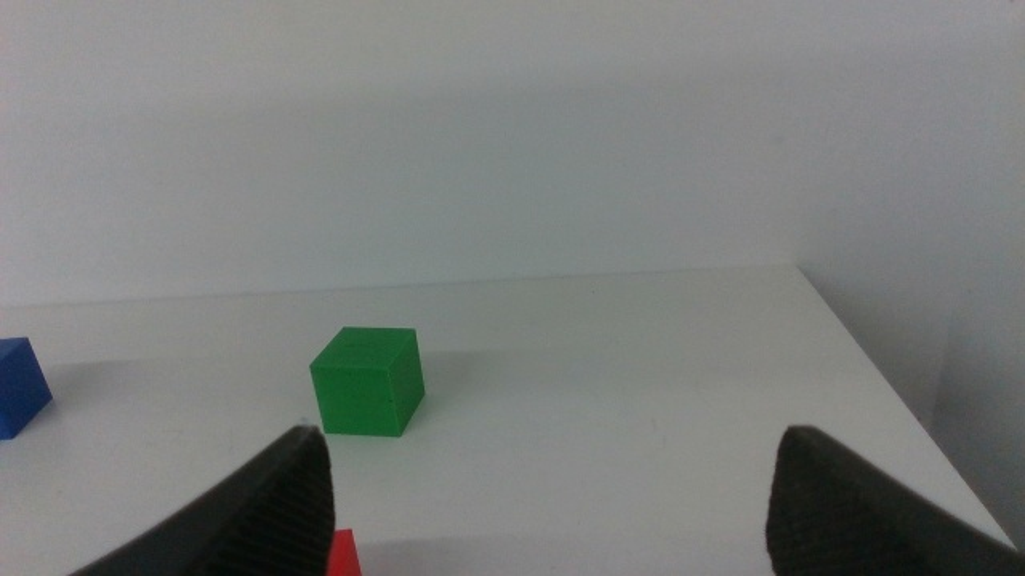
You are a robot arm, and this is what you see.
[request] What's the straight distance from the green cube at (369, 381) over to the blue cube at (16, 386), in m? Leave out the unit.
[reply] 0.253
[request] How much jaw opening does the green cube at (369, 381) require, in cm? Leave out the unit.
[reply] 7.2
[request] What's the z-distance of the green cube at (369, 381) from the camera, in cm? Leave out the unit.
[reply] 44.4
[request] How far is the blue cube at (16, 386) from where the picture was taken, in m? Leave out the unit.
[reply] 0.493
